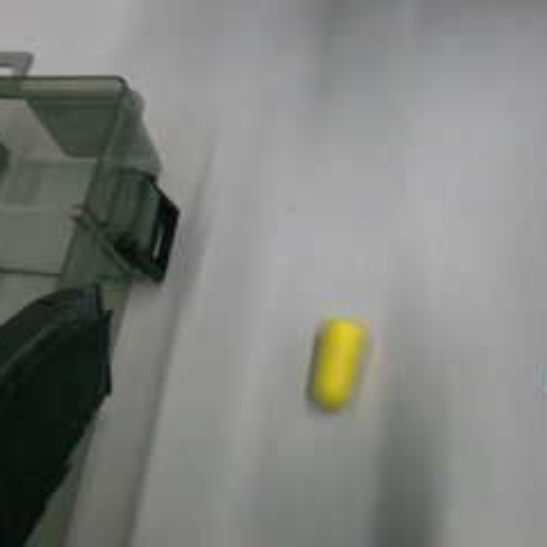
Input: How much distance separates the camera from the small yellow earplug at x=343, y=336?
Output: ~144 millimeters.
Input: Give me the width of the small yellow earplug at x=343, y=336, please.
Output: ~12 millimeters.
